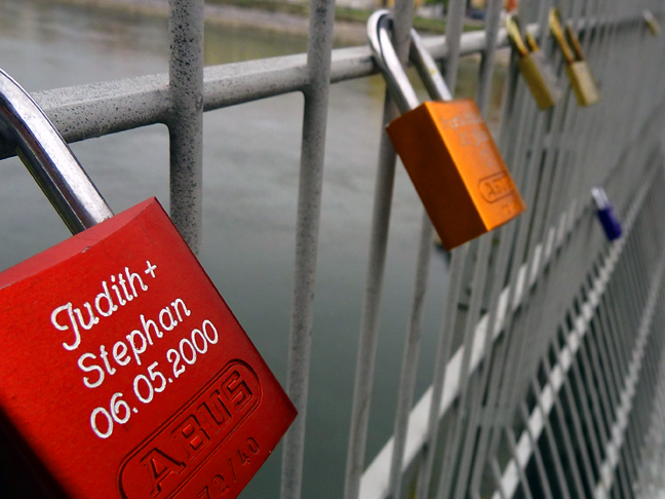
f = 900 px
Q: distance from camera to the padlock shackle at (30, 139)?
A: 5.3 inches
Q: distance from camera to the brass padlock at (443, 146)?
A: 9.2 inches
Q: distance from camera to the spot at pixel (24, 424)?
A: 4.7 inches
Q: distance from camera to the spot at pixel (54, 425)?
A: 4.9 inches
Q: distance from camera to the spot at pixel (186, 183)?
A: 6.8 inches
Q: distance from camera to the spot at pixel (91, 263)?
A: 5.1 inches
